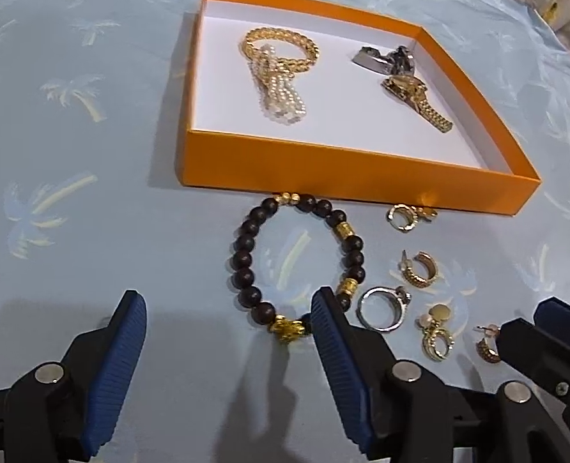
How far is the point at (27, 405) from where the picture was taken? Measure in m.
0.060

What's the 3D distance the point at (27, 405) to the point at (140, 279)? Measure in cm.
8.2

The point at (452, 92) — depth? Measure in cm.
28.6

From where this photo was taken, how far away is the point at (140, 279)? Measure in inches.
5.5

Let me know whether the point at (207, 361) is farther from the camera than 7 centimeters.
Yes.

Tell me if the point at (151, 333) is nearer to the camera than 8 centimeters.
No.

